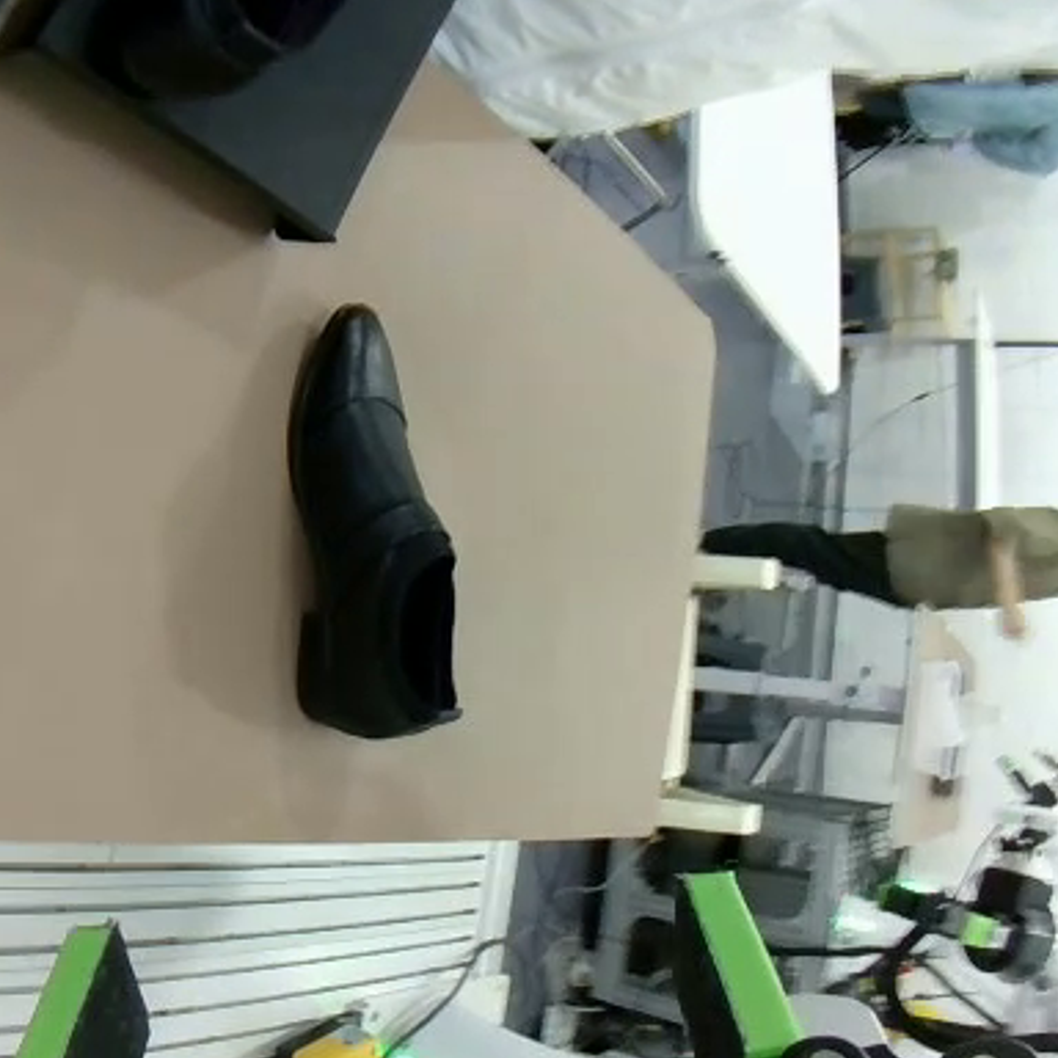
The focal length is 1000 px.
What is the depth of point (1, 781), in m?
0.487
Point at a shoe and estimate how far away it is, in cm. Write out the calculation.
Position in the image: (376, 637)
Edges: (364, 309), (380, 736)
Apparent size = √((380 - 364)² + (736 - 309)²) = 427 px
Physical size ≈ 26.8 cm
Depth = focal length × physical size / apparent size = 1000 × 26.8 / 427 = 62.8 cm
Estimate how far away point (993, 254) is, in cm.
325.4
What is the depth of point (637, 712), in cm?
100.9
